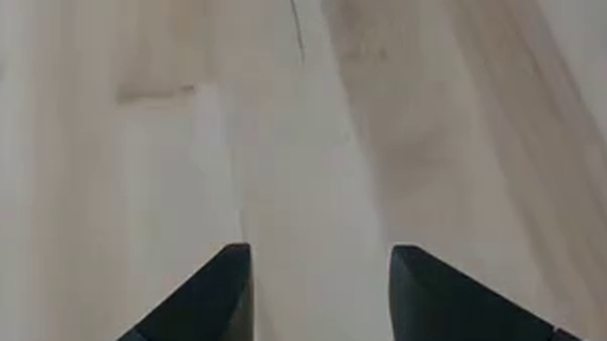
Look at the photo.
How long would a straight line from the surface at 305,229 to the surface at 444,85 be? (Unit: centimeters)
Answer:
7.1
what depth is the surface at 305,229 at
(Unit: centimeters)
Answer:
22.4
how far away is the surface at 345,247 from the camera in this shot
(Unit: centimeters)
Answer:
21.9
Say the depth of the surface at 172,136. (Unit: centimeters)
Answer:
24.6
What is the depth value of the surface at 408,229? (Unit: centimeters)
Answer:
21.8
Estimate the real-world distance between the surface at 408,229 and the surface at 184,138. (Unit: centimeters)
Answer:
9.0
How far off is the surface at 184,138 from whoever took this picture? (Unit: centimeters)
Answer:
24.5
